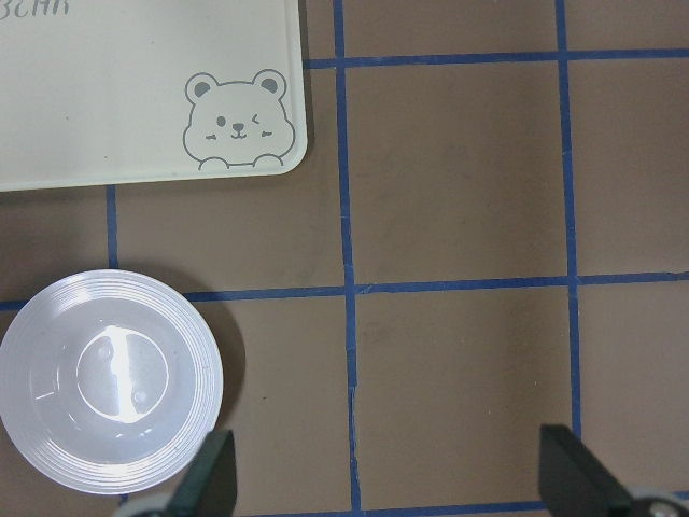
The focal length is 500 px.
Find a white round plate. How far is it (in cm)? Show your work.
Position in the image: (111, 366)
Edges: (111, 270), (111, 493)
Span in the image = 493 − 270 = 223 px
Real span ≈ 22.4 cm
Distance from the camera = focal length × real span / span in the image = 500 × 22.4 / 223 = 50.2 cm
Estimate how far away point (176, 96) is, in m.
0.52
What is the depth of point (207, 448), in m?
0.13
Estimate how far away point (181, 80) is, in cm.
51.9
